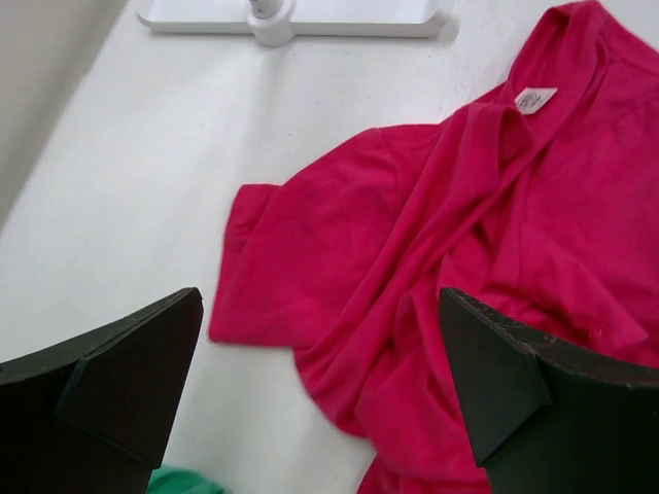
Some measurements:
To get to the spot where the green garment seen at (179, 479) is, the label seen at (531, 98) should go, by the camera's axes, 11 inches left, 12 inches down and 1 inch forward.
Moving the red fabric seen at (527, 213) over to the green garment seen at (179, 479) requires a horizontal shift in the frame to the left.
Sliding the green garment seen at (179, 479) over to the red fabric seen at (527, 213) would move it in the image in this vertical direction: up.
